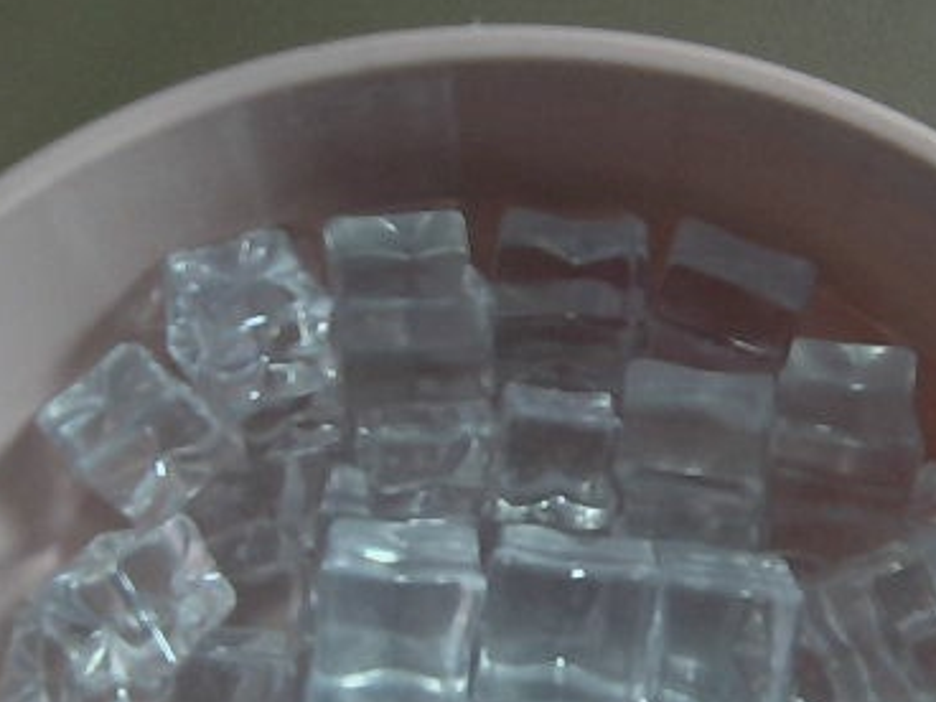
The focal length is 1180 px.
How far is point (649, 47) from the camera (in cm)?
12.6
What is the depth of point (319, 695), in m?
0.172
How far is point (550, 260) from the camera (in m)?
0.178
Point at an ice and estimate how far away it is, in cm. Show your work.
Location: (133, 431)
Edge pixels: (87, 373), (190, 496)
Size in pixels = √((190 − 87)² + (496 − 373)²) = 160 px
Actual size ≈ 2.3 cm
Distance from the camera = focal length × actual size ÷ size in pixels = 1180 × 2.3 ÷ 160 = 17.0 cm
